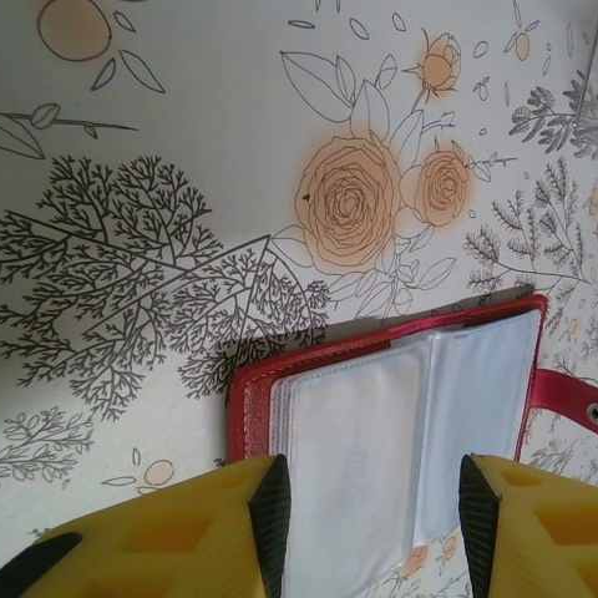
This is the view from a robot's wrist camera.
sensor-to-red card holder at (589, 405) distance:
9 inches
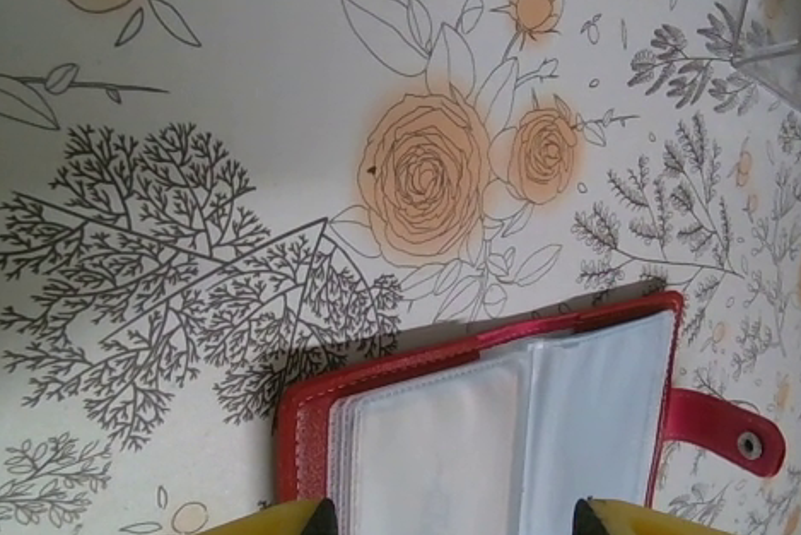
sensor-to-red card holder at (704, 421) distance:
10 inches
